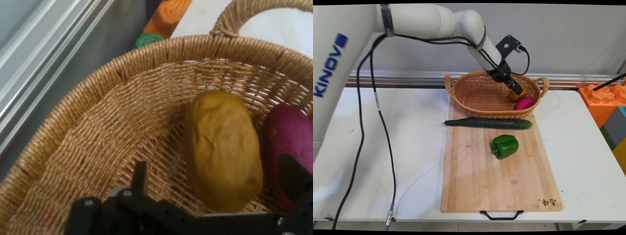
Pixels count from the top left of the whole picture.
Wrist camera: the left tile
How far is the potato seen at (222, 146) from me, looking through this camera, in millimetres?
Its depth is about 211mm.

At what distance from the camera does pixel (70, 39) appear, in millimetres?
Maybe 434mm.

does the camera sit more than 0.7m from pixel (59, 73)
no

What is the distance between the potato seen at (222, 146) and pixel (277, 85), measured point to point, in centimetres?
My estimate is 8.3cm.

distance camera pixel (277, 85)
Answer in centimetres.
Around 24.9cm.

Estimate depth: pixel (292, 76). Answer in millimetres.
239mm, roughly.

